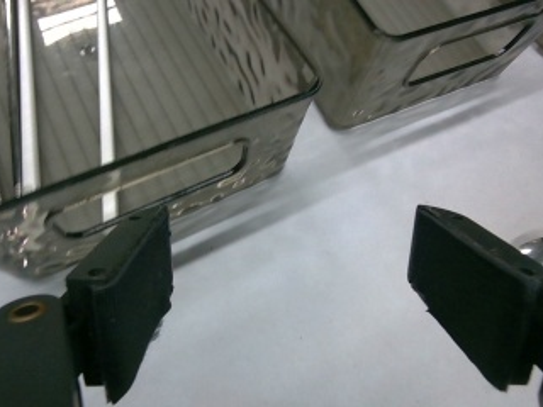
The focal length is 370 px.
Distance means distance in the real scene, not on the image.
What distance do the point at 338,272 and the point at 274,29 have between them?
0.409ft

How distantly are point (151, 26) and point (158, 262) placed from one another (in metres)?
0.212

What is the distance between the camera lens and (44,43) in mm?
228

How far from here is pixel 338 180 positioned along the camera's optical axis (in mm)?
221

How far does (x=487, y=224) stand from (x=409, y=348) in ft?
0.303

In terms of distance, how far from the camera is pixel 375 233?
0.692ft

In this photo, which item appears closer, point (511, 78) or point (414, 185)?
point (414, 185)

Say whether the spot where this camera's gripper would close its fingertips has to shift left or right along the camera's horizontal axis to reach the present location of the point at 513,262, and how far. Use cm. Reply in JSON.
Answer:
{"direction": "right", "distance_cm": 4.0}

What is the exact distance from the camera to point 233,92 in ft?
0.761

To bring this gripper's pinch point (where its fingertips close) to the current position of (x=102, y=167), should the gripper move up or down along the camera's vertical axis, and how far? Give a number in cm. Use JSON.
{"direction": "up", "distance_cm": 2.0}

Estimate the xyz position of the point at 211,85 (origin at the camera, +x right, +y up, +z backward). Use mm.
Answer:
(-38, 75, -232)

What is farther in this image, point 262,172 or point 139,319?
point 262,172

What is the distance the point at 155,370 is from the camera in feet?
0.549

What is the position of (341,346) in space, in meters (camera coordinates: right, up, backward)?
(0.035, -0.072, -0.184)

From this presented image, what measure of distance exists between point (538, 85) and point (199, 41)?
0.250 m

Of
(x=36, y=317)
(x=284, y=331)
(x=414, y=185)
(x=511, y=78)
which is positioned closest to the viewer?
(x=36, y=317)

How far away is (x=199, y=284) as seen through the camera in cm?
18.6

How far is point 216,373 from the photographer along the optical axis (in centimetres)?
17.0

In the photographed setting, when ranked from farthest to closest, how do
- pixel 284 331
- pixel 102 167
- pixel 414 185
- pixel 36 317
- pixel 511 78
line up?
pixel 511 78 → pixel 414 185 → pixel 284 331 → pixel 102 167 → pixel 36 317

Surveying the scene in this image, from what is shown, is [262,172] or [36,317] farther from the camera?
[262,172]

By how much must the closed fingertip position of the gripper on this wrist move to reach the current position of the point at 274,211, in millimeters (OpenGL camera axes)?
(-6, 3, -94)

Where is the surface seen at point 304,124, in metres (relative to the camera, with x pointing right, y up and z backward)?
(0.021, 0.050, -0.234)

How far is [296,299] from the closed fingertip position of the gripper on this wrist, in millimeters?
87

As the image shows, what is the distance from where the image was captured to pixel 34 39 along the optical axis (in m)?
0.228

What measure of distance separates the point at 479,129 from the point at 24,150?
11.06 inches

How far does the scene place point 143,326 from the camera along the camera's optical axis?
0.079 m

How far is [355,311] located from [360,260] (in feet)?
0.091
